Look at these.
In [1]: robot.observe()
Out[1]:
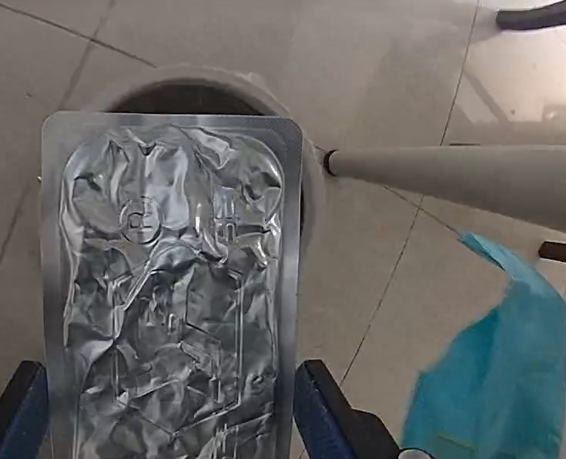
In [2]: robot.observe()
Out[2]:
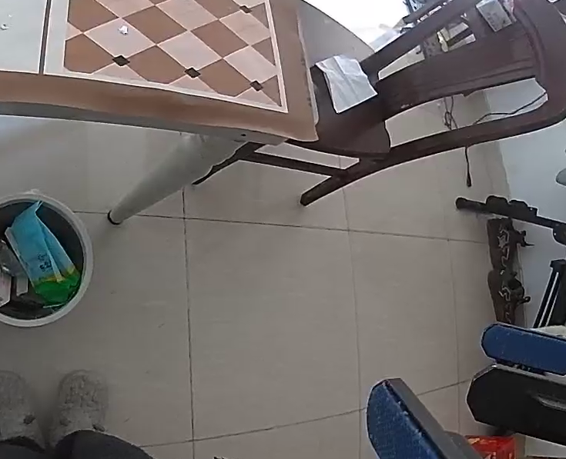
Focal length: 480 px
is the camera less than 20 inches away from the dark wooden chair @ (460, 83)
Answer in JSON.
{"value": false}
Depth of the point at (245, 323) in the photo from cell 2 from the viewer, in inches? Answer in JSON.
{"value_in": 46.7}
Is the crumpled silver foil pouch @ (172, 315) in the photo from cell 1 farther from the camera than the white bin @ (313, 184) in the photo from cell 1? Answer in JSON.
{"value": false}
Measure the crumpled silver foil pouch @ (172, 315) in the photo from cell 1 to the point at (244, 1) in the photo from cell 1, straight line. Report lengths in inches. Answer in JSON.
{"value_in": 23.7}
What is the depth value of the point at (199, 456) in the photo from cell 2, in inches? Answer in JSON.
{"value_in": 40.8}
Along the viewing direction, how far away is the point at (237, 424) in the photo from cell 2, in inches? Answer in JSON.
{"value_in": 43.8}
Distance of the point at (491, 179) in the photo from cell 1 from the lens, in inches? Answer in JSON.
{"value_in": 15.8}
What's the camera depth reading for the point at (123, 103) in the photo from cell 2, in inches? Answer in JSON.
{"value_in": 15.6}
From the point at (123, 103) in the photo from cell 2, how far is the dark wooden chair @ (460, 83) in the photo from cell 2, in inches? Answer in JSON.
{"value_in": 30.8}
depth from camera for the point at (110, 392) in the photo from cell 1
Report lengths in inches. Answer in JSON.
{"value_in": 3.8}
